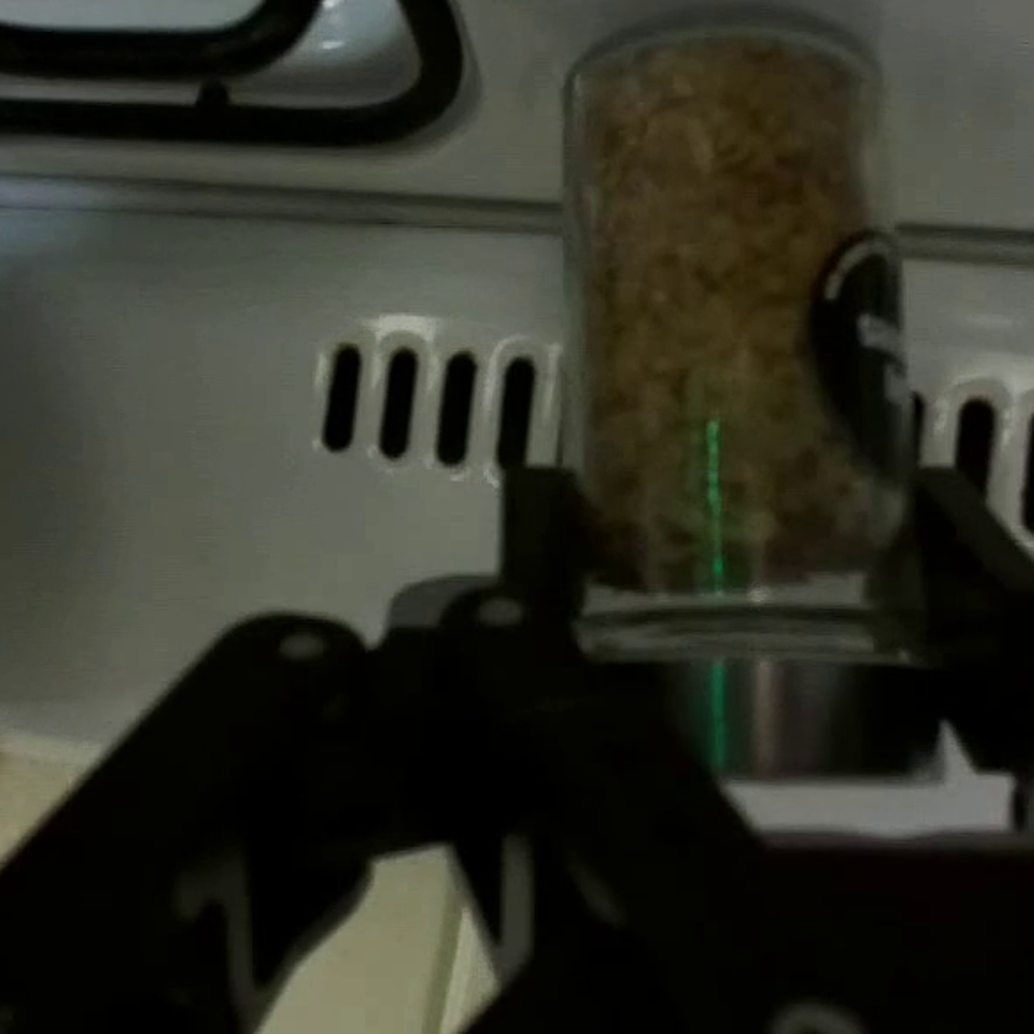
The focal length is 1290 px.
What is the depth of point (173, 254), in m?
0.247
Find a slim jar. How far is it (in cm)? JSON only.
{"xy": [740, 392], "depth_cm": 15.4}
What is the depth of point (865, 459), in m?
0.153
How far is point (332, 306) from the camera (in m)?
0.236
